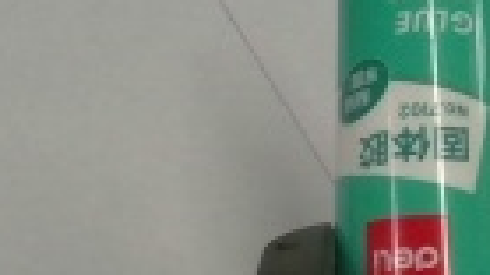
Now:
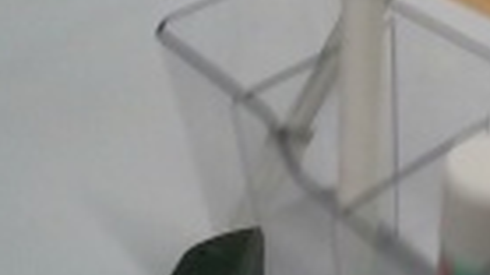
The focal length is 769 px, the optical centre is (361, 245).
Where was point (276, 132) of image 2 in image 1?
out of view
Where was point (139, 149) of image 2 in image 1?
out of view
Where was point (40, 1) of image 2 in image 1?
out of view
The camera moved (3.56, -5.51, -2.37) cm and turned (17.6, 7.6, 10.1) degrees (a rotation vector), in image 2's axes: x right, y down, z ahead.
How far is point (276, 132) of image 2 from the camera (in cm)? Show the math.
Match in image 1: out of view, so can't triangulate
Estimated depth ≈ 19.7 cm
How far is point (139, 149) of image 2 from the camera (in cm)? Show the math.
Match in image 1: out of view, so can't triangulate
Estimated depth ≈ 35.0 cm
